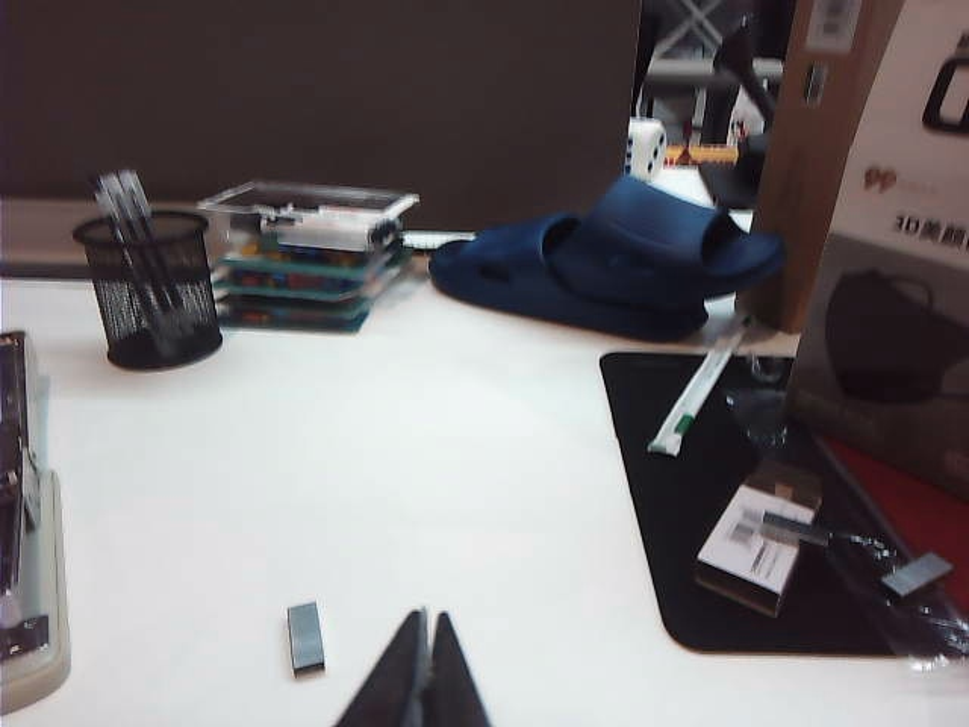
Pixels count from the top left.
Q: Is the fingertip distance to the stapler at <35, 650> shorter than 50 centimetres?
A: Yes
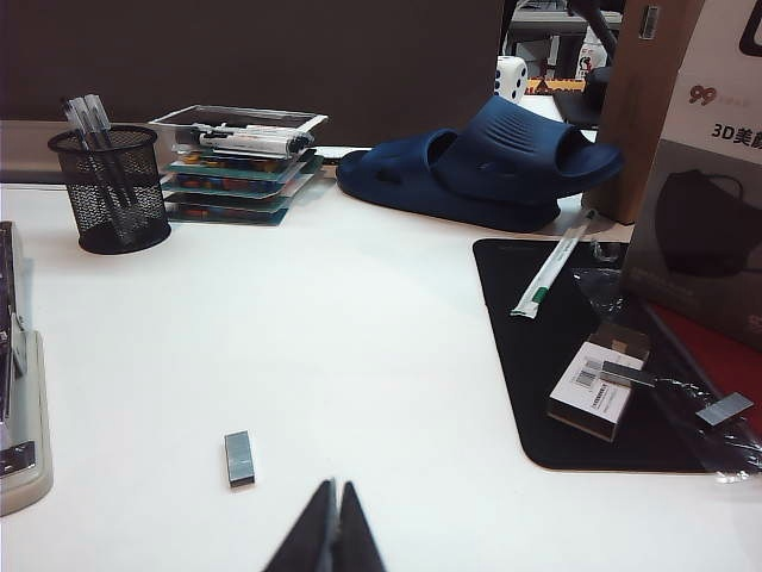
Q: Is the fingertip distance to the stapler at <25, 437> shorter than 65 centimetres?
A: Yes
